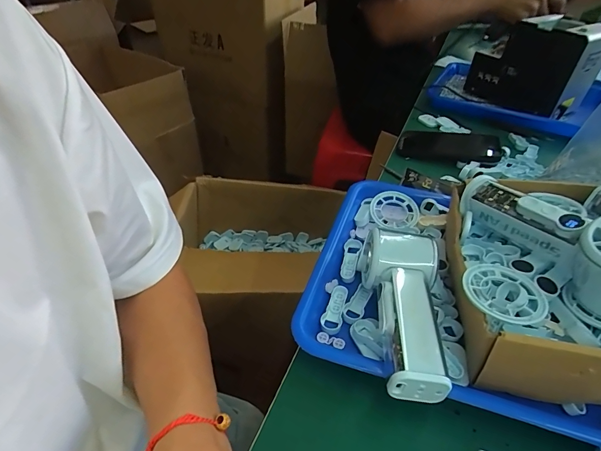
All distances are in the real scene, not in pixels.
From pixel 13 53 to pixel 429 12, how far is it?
2.498ft

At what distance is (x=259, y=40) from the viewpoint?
1258 mm

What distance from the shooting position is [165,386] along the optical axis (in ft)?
0.797

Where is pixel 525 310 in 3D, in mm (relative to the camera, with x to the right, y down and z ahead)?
(158, 60, 244)

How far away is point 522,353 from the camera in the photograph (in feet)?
0.744

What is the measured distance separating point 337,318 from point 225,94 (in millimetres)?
1314

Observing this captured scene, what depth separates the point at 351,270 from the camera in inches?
14.43

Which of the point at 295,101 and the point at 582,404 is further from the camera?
the point at 295,101

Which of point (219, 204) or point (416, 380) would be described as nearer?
point (416, 380)

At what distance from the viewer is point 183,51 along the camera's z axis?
1.375m

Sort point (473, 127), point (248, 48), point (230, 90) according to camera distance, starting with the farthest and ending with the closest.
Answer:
1. point (230, 90)
2. point (248, 48)
3. point (473, 127)

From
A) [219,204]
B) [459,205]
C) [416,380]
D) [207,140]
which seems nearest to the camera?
[416,380]

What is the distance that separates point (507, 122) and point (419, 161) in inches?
7.98

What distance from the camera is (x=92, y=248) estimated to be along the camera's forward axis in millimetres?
220

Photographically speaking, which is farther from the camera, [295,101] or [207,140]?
[207,140]

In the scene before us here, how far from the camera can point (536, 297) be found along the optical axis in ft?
0.826

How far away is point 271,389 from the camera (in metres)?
0.519

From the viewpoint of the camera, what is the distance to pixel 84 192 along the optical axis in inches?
8.15

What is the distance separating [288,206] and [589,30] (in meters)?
0.626

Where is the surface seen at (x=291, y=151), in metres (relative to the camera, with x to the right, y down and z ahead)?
(-0.036, -0.305, 1.480)

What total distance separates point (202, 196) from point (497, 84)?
2.144 ft

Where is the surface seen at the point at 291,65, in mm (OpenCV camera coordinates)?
(-30, -562, 1268)
